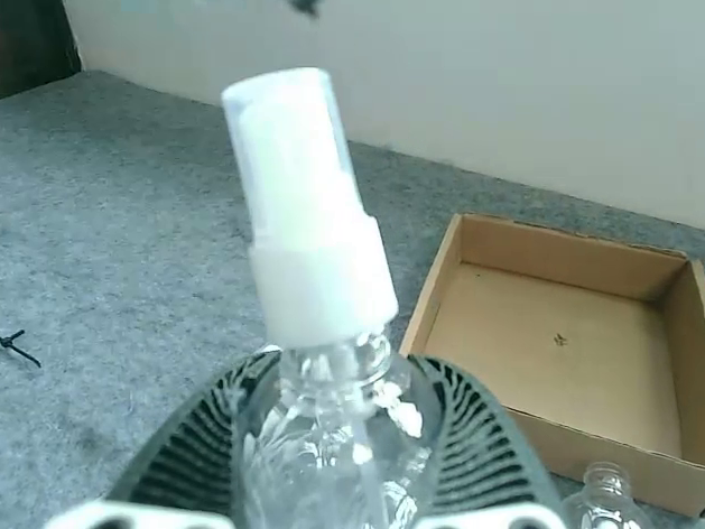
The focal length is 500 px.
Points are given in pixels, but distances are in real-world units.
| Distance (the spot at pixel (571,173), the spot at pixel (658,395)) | 22.7 cm |
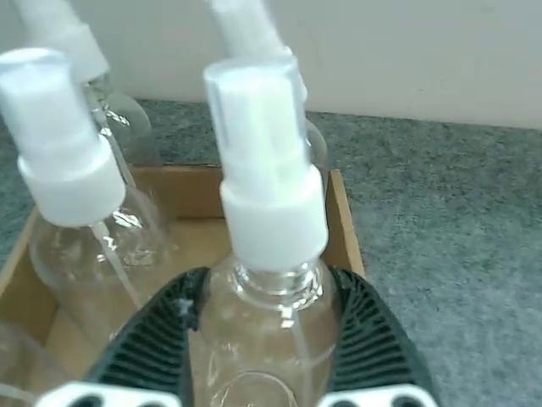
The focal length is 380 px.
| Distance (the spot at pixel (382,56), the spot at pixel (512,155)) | 12.4 cm |
